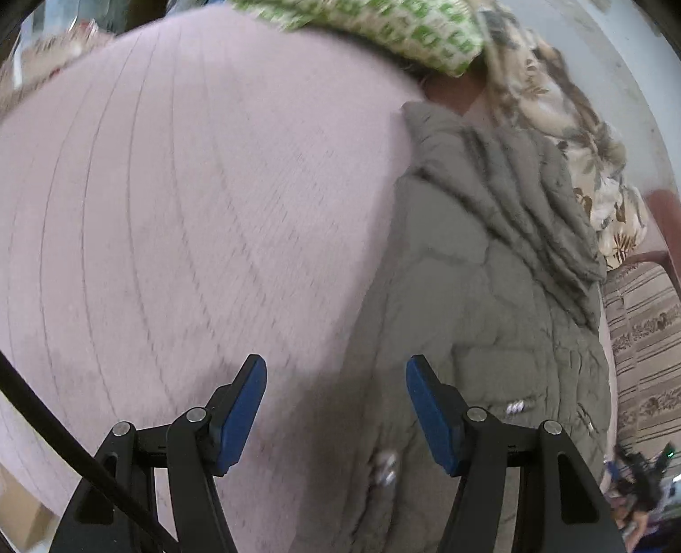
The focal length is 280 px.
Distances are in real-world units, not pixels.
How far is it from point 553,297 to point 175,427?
419mm

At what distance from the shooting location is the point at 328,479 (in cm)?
12.4

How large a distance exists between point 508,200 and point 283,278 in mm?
244

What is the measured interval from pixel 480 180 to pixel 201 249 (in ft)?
0.84

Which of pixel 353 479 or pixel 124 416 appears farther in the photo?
pixel 353 479

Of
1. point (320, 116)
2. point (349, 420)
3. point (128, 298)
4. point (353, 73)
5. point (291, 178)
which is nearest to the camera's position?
point (128, 298)

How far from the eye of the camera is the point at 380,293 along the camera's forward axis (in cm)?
17.9

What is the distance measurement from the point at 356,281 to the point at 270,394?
0.309ft

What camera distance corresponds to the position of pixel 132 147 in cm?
14.9

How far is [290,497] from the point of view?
11.1 centimetres

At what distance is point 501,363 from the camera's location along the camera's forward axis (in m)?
0.17

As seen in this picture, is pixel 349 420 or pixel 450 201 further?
pixel 450 201

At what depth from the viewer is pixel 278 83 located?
26.0 cm

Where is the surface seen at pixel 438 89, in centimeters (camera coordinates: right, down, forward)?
(21.3, -40.9, 47.0)

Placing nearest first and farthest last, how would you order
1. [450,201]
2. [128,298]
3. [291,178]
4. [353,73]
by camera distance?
[128,298]
[291,178]
[450,201]
[353,73]

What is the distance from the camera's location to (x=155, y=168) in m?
0.15

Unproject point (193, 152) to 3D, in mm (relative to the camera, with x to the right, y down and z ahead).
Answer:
(-110, -95, 172)

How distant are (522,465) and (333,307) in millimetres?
137

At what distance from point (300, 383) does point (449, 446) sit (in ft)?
0.32

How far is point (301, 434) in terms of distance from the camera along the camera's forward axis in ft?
0.43

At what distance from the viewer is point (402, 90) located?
41.4cm

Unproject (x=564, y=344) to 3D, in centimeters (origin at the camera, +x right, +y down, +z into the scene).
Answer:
(29.2, 8.4, 26.1)
